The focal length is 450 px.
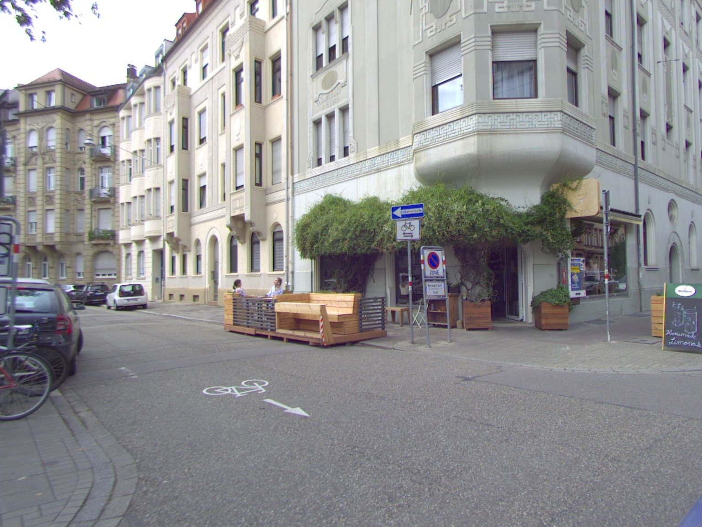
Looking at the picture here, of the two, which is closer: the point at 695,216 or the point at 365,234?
the point at 365,234

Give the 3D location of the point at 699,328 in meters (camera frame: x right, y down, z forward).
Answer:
(6.33, 1.13, 7.98)

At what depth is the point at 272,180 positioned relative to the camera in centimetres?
2021

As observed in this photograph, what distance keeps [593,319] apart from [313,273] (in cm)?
973

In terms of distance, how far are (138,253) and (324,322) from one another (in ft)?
103

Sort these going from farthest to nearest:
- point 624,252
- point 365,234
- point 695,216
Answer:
1. point 695,216
2. point 624,252
3. point 365,234

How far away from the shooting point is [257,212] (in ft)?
65.8

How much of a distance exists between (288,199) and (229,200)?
4.06 m

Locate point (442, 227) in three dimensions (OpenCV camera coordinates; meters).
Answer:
(2.22, -0.83, 10.81)

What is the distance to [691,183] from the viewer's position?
787 inches

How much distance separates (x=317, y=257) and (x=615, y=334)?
10.6m

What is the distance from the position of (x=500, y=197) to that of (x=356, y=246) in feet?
14.1

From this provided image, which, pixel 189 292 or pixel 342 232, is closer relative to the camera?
pixel 342 232

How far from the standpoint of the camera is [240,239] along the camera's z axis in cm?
2195

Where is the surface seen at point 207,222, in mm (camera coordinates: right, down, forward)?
(-8033, -2185, 25536)

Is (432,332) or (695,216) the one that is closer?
(432,332)

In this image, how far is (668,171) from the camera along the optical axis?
17807mm

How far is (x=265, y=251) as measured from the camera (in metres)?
20.4

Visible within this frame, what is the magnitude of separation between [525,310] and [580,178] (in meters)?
3.64

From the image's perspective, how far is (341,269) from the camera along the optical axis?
15030 mm

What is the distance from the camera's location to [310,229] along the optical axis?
14.8 metres

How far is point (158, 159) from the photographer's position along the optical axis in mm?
32299

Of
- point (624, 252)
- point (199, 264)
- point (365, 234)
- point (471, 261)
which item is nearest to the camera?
point (471, 261)
